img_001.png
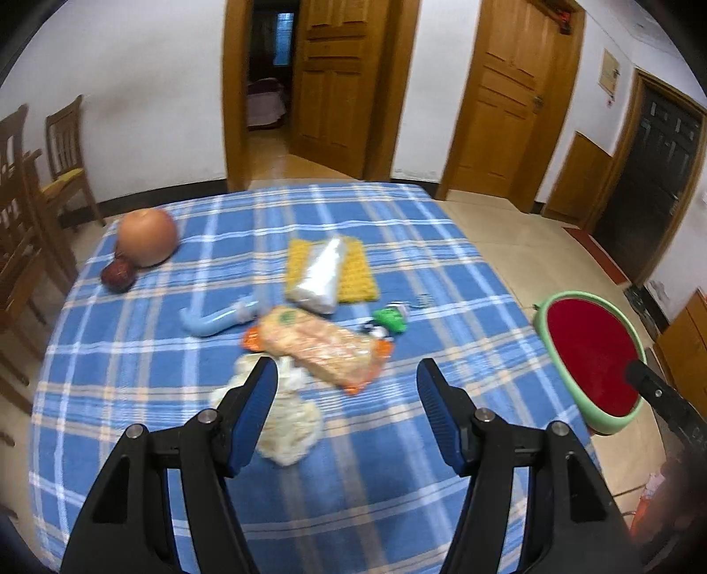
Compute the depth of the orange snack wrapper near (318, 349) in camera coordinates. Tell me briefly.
Its depth is about 190 millimetres.
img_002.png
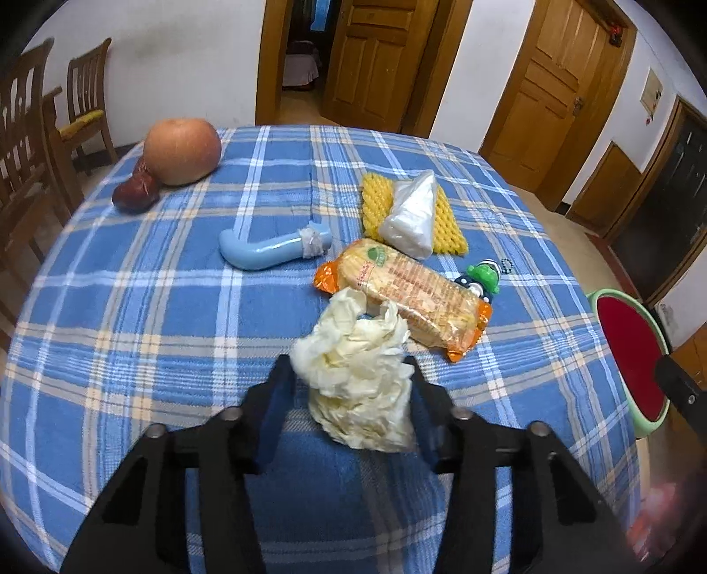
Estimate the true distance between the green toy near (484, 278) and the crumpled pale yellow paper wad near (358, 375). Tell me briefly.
Approximately 126 millimetres.
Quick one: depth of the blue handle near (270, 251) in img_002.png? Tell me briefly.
The depth is 156 millimetres.
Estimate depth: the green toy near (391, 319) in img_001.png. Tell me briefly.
It's roughly 220 millimetres from the lens.
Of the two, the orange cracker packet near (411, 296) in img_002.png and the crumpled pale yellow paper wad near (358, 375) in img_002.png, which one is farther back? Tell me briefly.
The orange cracker packet is farther.
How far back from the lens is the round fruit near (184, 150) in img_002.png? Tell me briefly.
The camera is 173 millimetres from the round fruit near (184, 150) in img_002.png.
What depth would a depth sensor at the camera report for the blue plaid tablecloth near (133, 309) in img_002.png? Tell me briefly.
Estimated at 128 millimetres.
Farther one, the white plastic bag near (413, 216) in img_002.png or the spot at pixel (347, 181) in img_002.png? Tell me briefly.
The spot at pixel (347, 181) in img_002.png is further away.
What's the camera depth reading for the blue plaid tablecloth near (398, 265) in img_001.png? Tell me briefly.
That's 294 millimetres.
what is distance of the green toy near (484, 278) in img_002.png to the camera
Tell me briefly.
The depth is 172 millimetres.
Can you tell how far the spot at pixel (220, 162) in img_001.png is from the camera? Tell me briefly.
The camera is 1293 millimetres from the spot at pixel (220, 162) in img_001.png.
